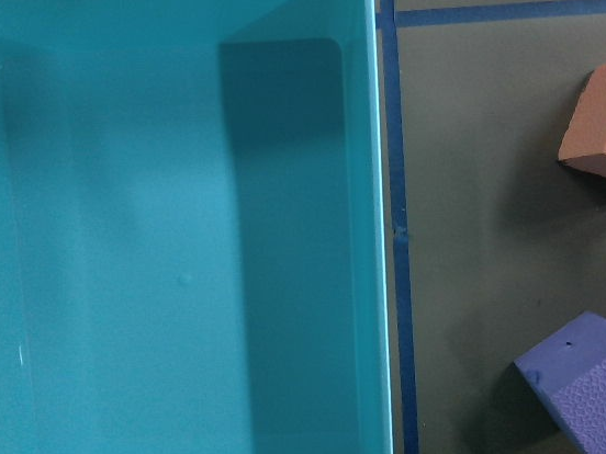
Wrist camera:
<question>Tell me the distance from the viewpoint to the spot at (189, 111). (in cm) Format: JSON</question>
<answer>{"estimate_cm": 32.7}</answer>
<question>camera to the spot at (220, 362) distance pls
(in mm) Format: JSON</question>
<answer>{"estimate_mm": 340}</answer>
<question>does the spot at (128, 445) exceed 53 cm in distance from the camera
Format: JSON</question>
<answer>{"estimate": false}</answer>
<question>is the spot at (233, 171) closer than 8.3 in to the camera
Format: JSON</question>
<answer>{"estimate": false}</answer>
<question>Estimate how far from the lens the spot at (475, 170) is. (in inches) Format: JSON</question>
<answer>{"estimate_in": 12.7}</answer>
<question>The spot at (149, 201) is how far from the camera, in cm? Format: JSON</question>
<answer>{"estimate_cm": 33.3}</answer>
